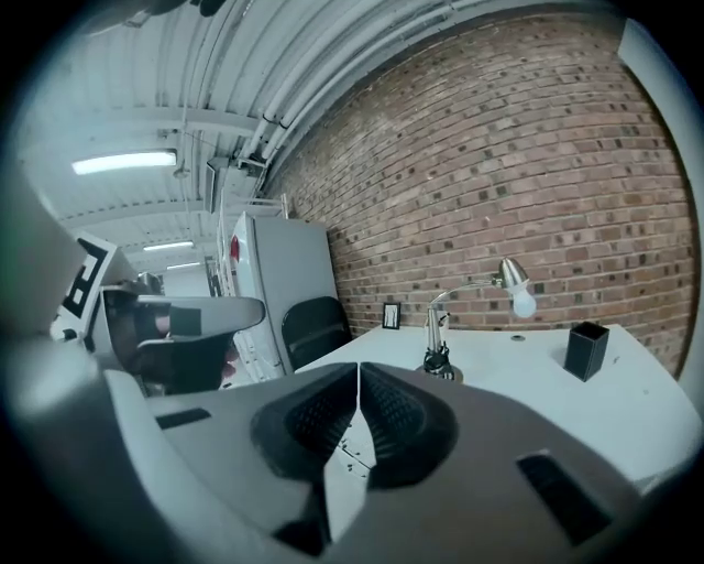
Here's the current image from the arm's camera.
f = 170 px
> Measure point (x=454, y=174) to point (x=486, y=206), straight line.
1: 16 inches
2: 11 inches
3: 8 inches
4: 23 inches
3
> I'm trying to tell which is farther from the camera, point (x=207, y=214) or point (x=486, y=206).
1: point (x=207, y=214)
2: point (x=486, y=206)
1
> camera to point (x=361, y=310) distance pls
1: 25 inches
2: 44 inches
2
